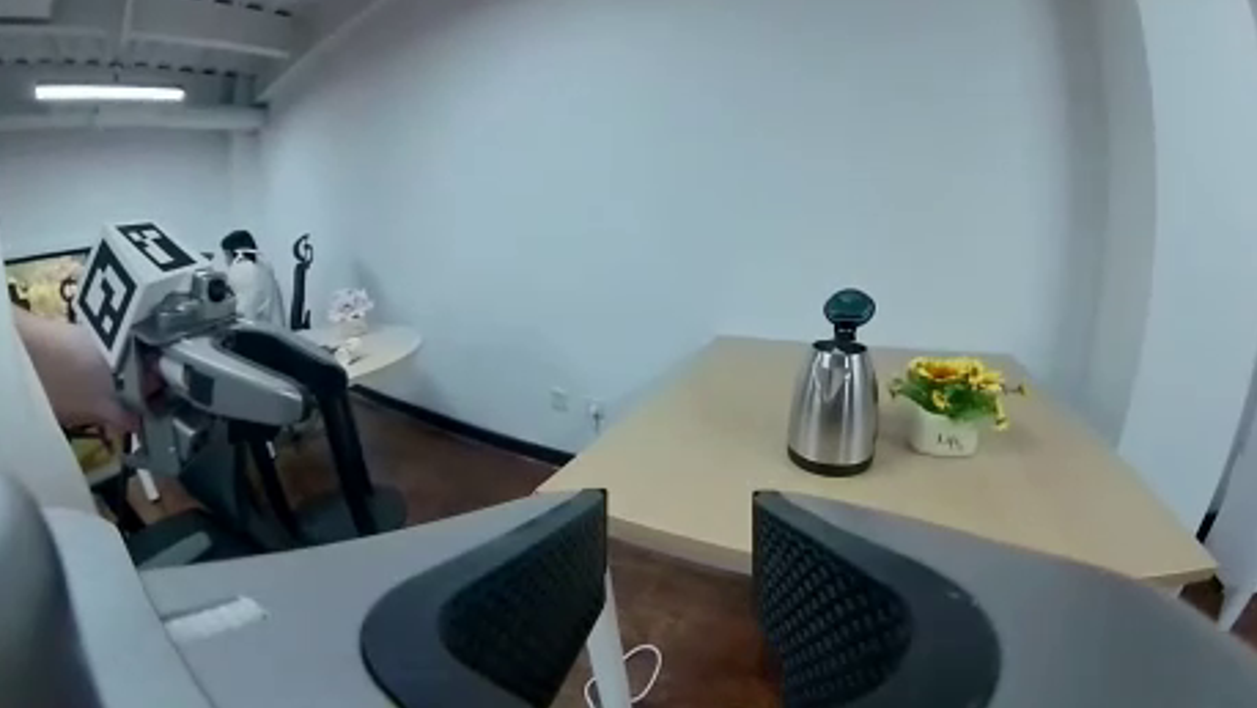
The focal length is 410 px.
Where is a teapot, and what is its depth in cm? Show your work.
Location: (832, 407)
Edges: (797, 382), (876, 382)
Apparent span = 876 − 797 = 79 px
True span ≈ 12.8 cm
Depth = focal length × true span / apparent span = 410 × 12.8 / 79 = 66.4 cm
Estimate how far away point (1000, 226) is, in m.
1.089
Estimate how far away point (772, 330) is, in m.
1.432
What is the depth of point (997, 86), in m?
1.015
